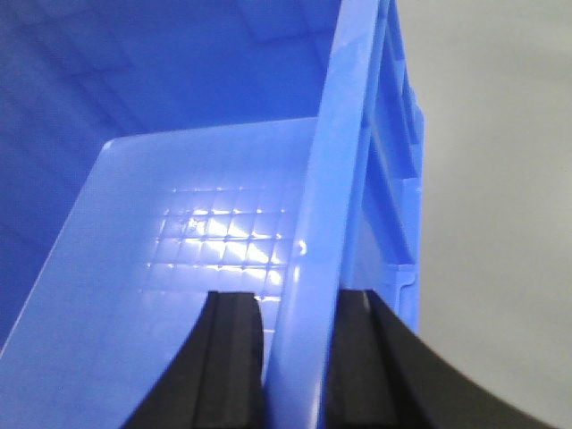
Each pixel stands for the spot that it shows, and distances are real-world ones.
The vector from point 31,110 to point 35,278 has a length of 0.14 meters.
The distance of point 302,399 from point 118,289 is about 0.28 meters.
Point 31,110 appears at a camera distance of 0.36 meters.
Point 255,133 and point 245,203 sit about 0.08 meters from each other.
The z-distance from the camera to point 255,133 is 0.39 meters.
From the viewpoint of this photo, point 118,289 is 0.33 meters away.
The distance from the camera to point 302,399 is 0.09 meters.
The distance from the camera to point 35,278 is 0.36 meters.
